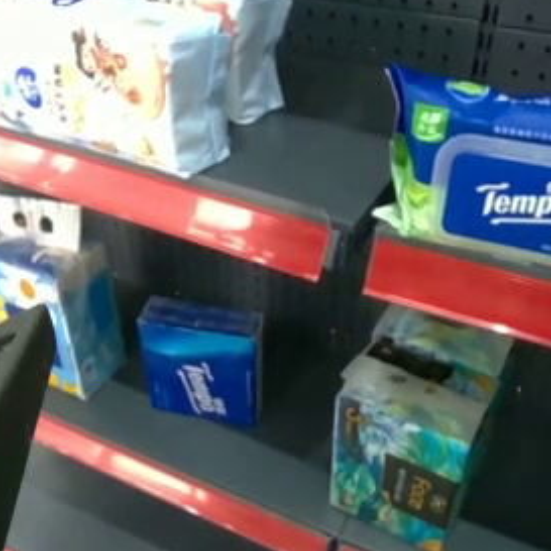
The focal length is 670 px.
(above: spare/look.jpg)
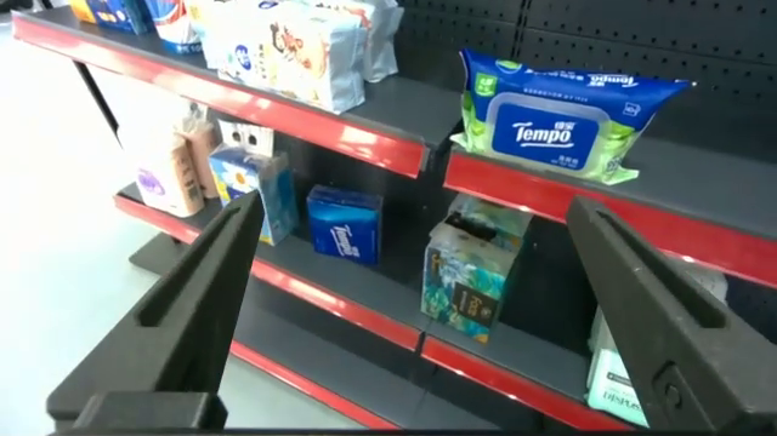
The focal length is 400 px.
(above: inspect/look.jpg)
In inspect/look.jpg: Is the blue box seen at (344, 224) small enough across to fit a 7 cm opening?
No

